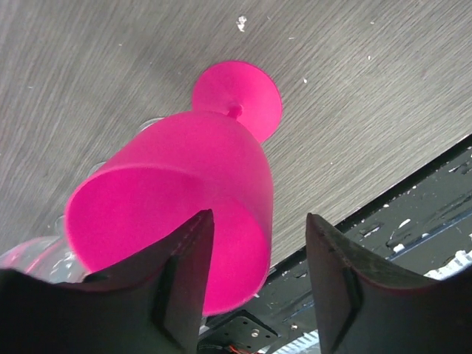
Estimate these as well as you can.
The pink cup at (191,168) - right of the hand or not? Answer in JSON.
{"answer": false}
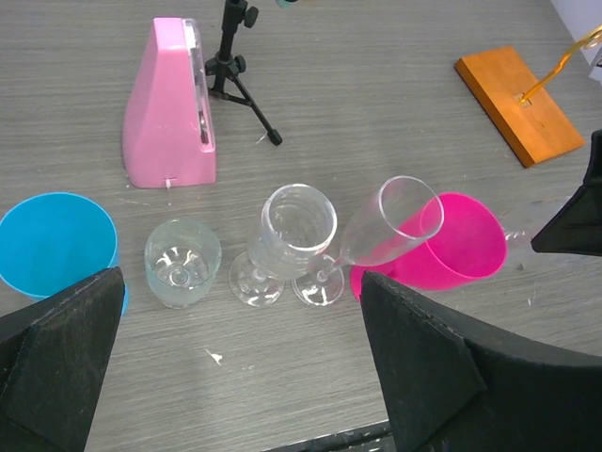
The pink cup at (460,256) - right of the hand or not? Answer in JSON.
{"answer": true}
